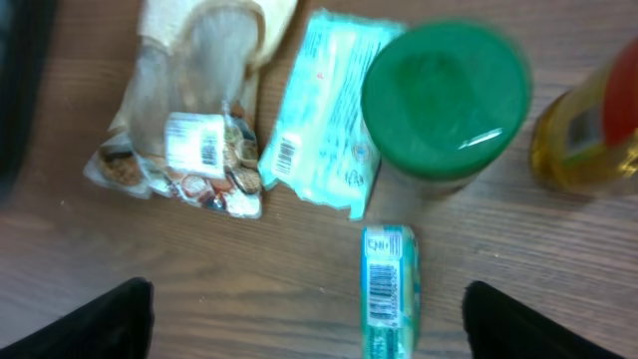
[request] Which direction must the green-lidded jar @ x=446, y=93 be moved, horizontally, to be centred in the photograph?
[reply] Left
[request] The location of the green-lidded jar @ x=446, y=93: how do I move the teal packet @ x=320, y=158 there, using the camera's left/right, up/down and forward/back? Report lengths in centimetres.
[reply] Right: 5.0 cm / up: 2.1 cm / back: 7.6 cm
